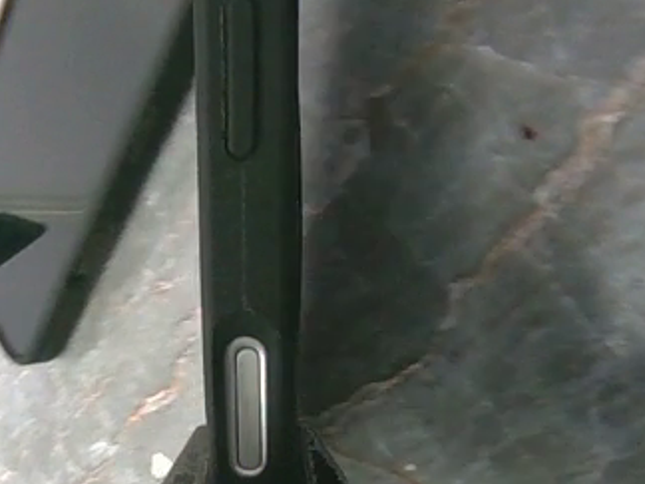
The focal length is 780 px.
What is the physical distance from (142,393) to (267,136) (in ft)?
0.451

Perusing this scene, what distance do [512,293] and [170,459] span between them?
0.109 m

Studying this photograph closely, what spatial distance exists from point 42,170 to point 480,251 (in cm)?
13.6

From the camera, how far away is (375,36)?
0.157 meters

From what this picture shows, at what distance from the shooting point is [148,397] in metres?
0.208

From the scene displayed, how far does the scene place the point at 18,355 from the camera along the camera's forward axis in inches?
9.29

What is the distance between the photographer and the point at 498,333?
140mm

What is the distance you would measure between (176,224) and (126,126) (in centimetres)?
2.7

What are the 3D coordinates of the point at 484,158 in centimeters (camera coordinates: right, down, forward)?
(2.8, -1.4, 14.2)

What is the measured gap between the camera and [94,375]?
225mm

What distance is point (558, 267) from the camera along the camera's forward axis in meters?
0.133

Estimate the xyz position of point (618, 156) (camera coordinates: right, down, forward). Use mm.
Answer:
(46, -13, 127)

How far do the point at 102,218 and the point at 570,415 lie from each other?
0.426 ft

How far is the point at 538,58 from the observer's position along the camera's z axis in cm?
13.6

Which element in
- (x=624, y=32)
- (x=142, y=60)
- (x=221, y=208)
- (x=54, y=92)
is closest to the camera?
(x=221, y=208)

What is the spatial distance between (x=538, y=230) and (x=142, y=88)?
0.102m

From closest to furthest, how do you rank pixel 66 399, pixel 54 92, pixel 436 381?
pixel 436 381 < pixel 54 92 < pixel 66 399

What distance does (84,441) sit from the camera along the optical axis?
0.229 metres

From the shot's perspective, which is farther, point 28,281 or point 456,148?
point 28,281

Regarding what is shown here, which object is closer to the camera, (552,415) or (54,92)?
(552,415)

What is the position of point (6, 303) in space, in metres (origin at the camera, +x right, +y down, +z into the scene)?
(-0.100, 0.019, 0.239)

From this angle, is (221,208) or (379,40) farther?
(379,40)

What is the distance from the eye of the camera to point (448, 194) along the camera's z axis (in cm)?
14.7
